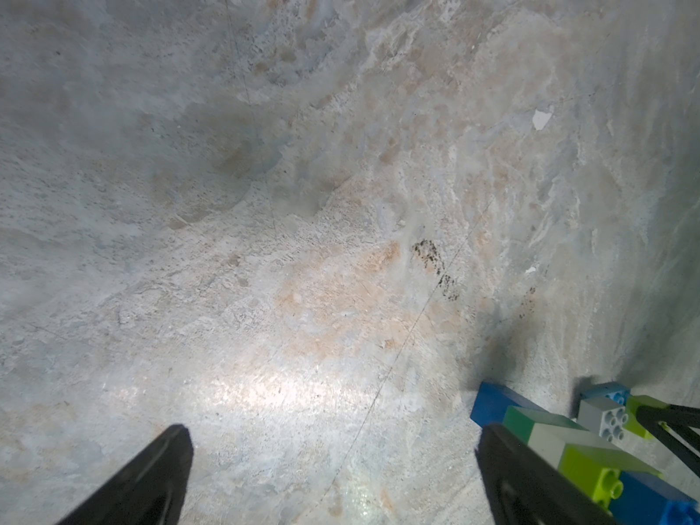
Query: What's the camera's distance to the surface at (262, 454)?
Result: 19.1 centimeters
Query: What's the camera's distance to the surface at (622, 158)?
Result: 28.6 centimeters
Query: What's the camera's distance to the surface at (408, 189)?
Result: 20.7 centimeters
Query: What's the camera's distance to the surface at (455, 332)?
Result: 23.8 centimeters
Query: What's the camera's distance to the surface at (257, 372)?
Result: 18.3 centimeters
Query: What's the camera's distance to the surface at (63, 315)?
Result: 14.2 centimeters
